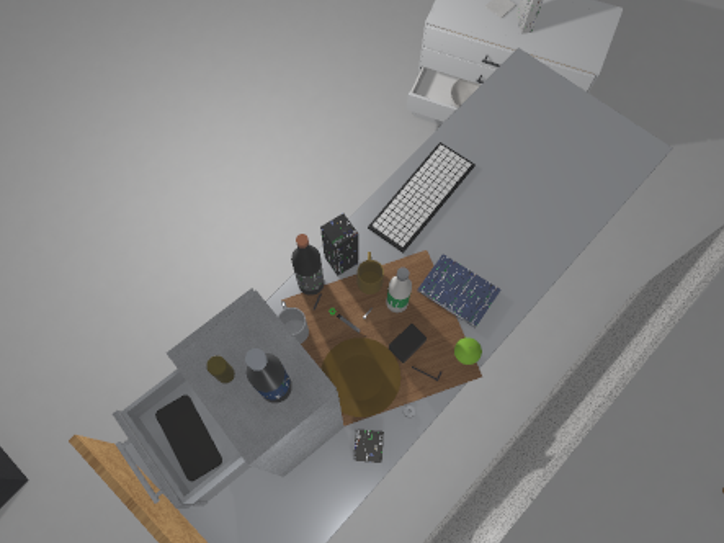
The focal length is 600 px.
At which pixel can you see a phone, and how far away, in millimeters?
[188,437], 1131 millimeters

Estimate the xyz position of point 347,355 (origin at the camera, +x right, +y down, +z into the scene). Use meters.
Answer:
(-0.040, 0.231, 1.635)

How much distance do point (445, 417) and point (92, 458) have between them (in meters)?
1.462

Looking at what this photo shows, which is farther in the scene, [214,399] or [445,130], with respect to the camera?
[445,130]

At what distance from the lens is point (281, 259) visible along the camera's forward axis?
2640 millimetres

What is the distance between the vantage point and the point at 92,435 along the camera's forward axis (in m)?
2.352

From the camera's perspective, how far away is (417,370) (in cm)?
162.5

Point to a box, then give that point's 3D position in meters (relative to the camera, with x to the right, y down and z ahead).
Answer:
(368, 445), at (0.017, 0.449, 1.528)

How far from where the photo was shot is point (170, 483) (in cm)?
104.5

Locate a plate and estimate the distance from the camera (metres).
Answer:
[363,376], 1.617 metres

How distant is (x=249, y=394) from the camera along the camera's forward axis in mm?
1071

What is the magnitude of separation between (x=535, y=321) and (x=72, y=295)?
200.0 centimetres

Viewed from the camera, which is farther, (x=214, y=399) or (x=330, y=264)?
(x=330, y=264)

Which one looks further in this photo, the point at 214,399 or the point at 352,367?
the point at 352,367

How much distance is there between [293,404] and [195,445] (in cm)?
22.9

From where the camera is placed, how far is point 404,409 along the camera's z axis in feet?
5.182

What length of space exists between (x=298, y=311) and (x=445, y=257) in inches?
17.78

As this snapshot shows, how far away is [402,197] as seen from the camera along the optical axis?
180.2 cm

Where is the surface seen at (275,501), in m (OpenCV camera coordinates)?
(-0.222, 0.591, 1.503)

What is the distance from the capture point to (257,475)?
60.06 inches
